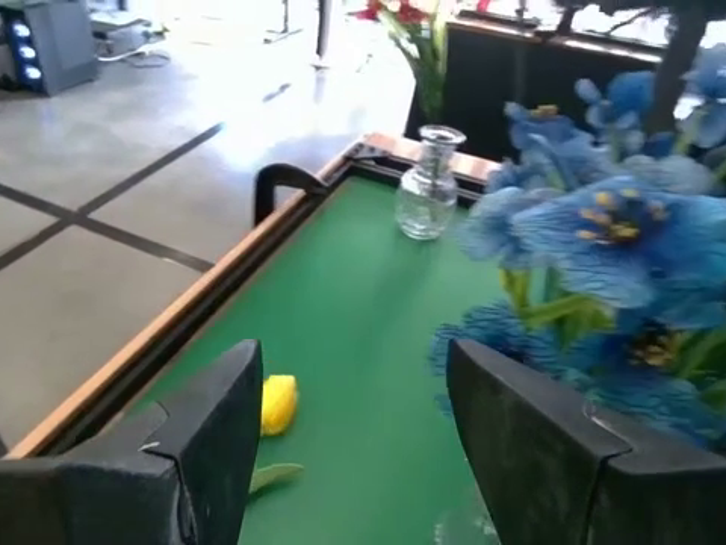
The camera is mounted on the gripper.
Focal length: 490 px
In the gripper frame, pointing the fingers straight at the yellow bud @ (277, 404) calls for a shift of 0.04 m left and 0.17 m down.
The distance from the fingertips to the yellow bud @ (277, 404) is 0.30 m.
